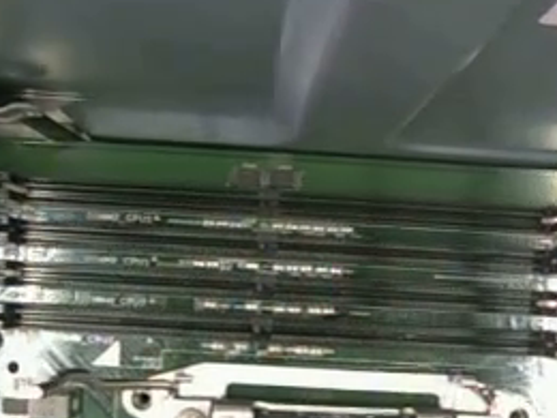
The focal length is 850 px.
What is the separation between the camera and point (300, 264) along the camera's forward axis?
21.3 centimetres

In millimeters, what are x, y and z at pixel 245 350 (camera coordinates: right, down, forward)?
(-8, 36, 212)

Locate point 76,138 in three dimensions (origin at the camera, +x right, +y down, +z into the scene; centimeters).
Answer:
(-5.1, -1.7, 21.6)

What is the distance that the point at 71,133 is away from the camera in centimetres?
21.5

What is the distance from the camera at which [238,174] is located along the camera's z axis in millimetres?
215

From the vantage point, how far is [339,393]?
0.209 metres

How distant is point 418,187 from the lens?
8.51 inches

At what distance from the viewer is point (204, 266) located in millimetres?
213

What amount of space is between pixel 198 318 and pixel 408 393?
0.184 ft

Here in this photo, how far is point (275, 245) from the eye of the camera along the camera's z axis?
0.214 m

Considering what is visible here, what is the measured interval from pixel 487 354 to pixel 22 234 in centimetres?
12.0

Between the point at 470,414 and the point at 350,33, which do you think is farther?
the point at 470,414

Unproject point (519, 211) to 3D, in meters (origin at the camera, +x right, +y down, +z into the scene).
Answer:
(0.061, 0.001, 0.215)

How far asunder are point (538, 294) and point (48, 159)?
0.128m

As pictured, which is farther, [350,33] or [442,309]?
[442,309]

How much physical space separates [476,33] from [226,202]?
104 millimetres

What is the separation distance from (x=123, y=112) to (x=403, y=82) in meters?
0.077

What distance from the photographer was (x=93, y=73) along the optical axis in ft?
0.561

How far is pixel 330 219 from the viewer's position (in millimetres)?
215

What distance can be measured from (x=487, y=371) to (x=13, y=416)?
120 mm

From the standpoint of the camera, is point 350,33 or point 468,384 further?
point 468,384
